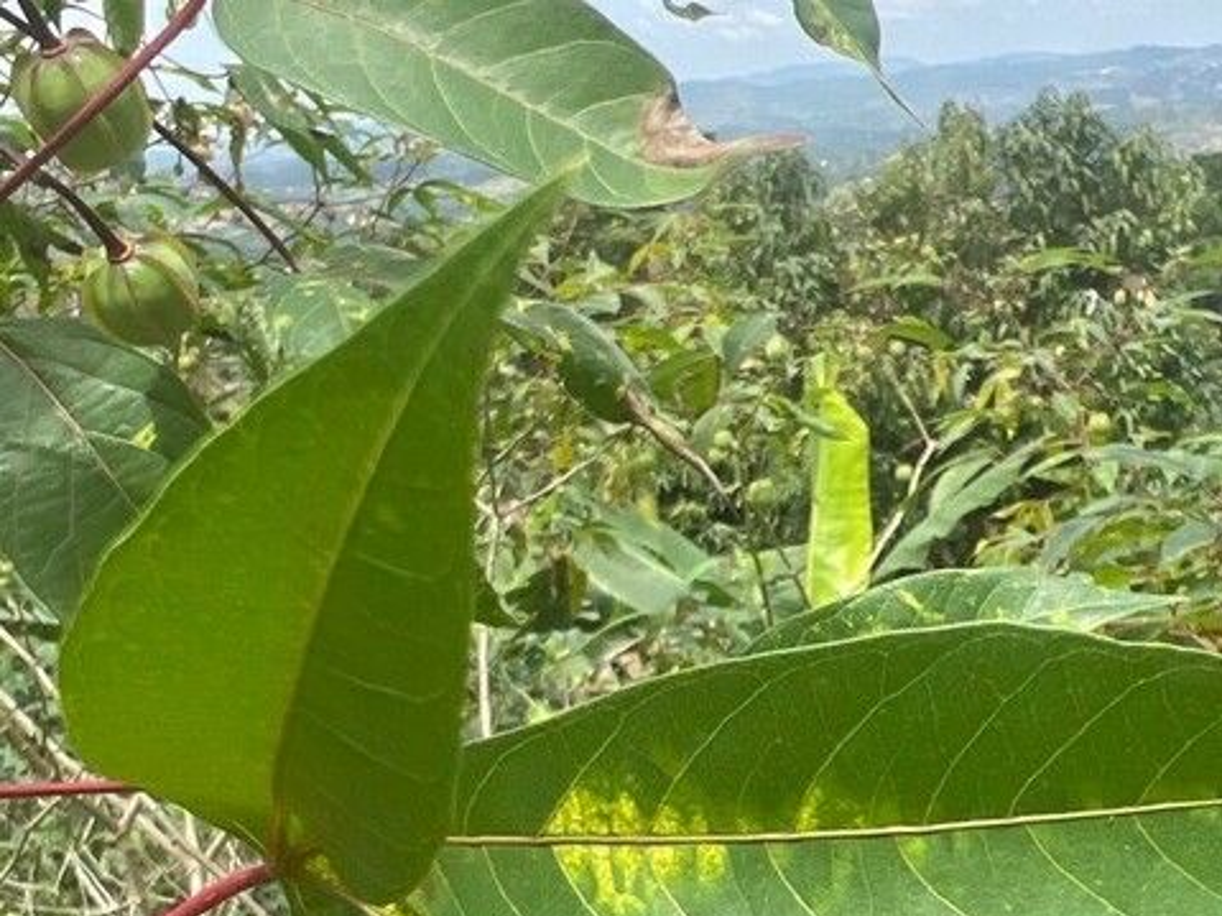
The green fruit capsule at column 70, row 93 — how wide is it in reality? -> about 0.8 inches
how far away is the thin twig at column 228, row 192 from the green fruit capsule at column 70, row 93 -> about 1.3 inches
